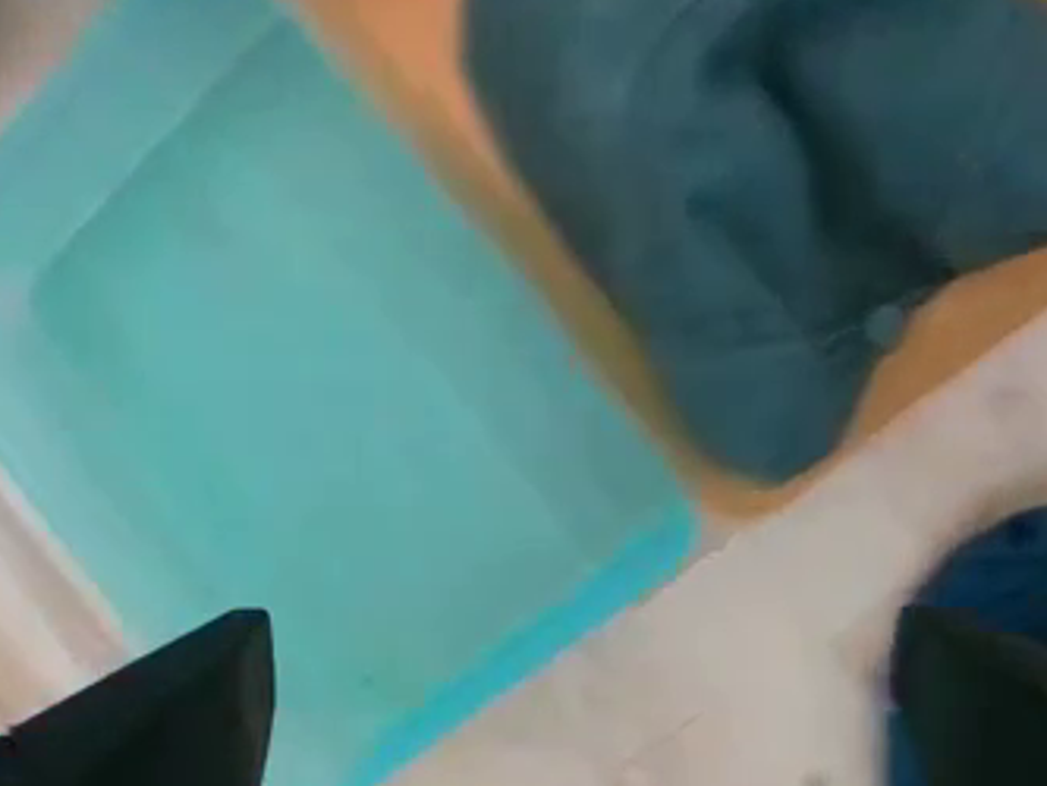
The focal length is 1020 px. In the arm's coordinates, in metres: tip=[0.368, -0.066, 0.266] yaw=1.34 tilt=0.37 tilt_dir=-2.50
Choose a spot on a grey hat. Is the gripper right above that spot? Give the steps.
Grey hat: pixel (806, 111)
Spot straight below the gripper: (710, 458)
Offset right in the image ≈ 0.024 m
Offset up in the image ≈ 0.099 m
Image right, in the arm's axes = (cos(yaw), sin(yaw)) = (cos(1.34), sin(1.34)) = (0.229, 0.973)
Image up, in the arm's axes = (-sin(yaw), cos(yaw)) = (-0.973, 0.229)
Move = offset right × image right + offset up × image up = 0.024 × (0.229, 0.973) + 0.099 × (-0.973, 0.229) = (-0.091, 0.046) m
Goal = tip + move = (0.368, -0.066) + (-0.091, 0.046) = (0.277, -0.020) m
Length of the move = √((-0.091)² + 0.046²) = 0.102 m
Lined up (within 0.02 m)? 0.102 ≥ 0.02, so no
